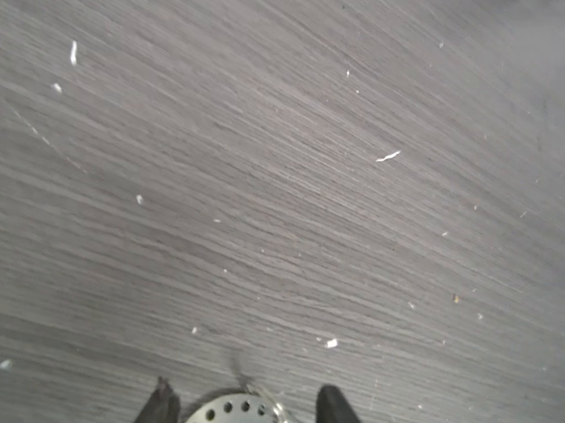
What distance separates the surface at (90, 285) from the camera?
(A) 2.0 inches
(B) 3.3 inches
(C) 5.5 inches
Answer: C
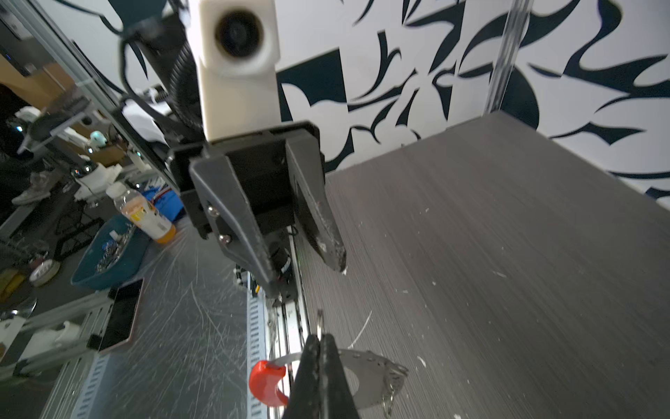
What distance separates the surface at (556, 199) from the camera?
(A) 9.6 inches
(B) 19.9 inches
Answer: B
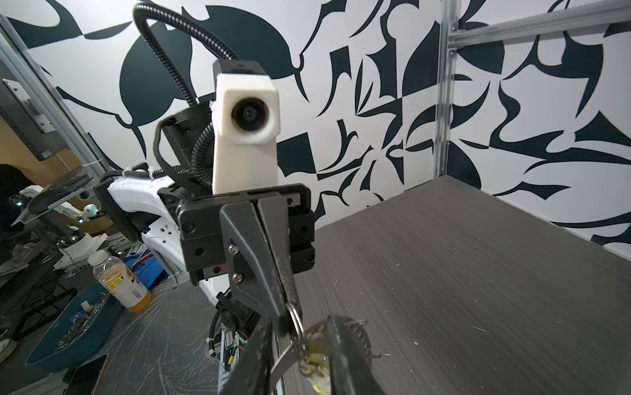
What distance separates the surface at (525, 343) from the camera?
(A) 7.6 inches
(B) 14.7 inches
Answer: B
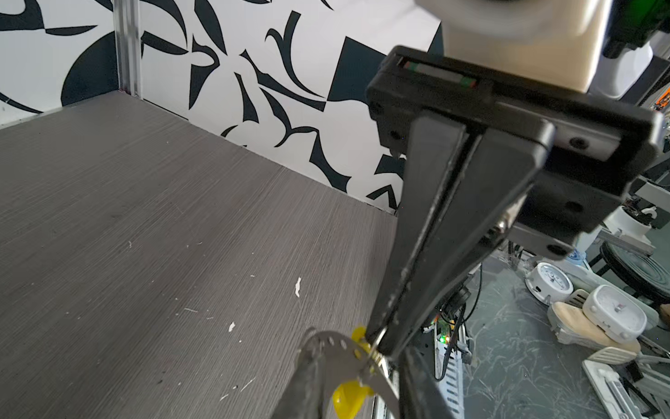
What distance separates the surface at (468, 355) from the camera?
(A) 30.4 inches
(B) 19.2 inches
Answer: B
